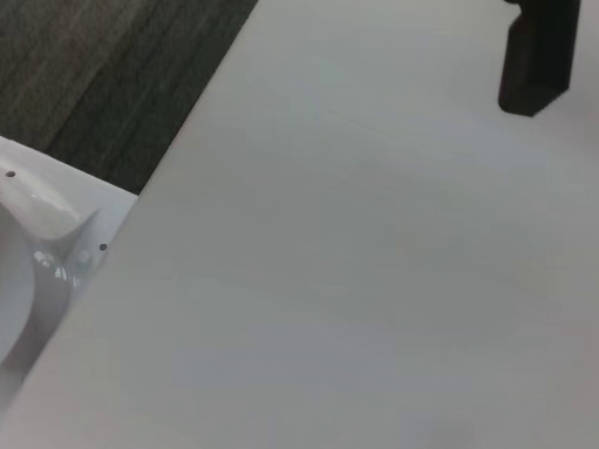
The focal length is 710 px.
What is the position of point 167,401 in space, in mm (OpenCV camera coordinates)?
(-40, 53, 214)

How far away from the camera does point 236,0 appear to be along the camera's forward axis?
1.18m

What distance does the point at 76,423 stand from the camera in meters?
0.21

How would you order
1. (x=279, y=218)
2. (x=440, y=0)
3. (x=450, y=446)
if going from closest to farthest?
(x=450, y=446)
(x=279, y=218)
(x=440, y=0)

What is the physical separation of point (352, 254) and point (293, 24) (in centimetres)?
9.3

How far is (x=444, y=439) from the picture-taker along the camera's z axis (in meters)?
0.21

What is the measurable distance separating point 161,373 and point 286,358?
38 millimetres

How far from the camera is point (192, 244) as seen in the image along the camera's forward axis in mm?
234

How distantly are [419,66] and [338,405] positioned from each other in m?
0.12

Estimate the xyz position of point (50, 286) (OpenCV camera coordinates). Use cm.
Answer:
(-23.5, 5.9, 68.7)

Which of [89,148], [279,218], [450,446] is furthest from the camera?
[89,148]

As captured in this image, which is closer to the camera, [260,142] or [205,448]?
[205,448]

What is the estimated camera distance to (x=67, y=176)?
2.491 ft

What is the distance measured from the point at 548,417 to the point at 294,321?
0.268 ft

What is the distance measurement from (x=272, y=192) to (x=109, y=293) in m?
0.06

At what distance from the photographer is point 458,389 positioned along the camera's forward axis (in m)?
0.21

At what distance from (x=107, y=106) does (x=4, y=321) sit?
550 mm

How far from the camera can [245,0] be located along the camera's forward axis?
3.869 feet

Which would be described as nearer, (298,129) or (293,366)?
(293,366)

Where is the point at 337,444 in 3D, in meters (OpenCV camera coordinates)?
(0.011, 0.065, 0.208)

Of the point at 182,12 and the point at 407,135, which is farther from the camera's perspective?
the point at 182,12

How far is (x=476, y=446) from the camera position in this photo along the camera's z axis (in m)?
0.21

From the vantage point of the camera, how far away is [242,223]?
0.24 meters
